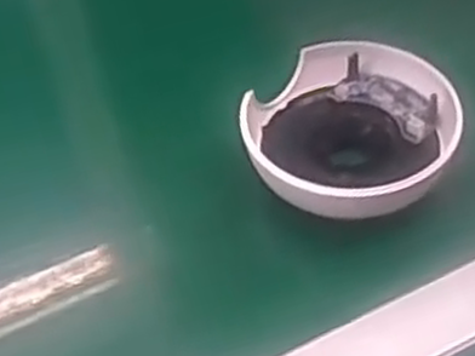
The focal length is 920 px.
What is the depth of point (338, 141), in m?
0.50
